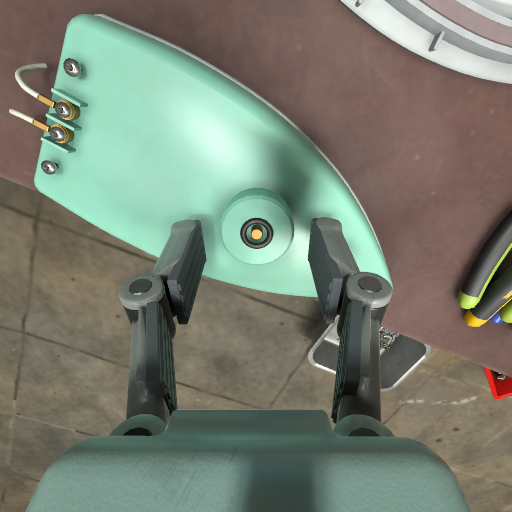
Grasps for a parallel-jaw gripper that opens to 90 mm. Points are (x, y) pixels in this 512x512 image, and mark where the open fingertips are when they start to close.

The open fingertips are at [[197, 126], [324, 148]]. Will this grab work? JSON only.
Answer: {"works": false, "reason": "misses"}

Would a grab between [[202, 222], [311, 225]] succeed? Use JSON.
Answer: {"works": true}

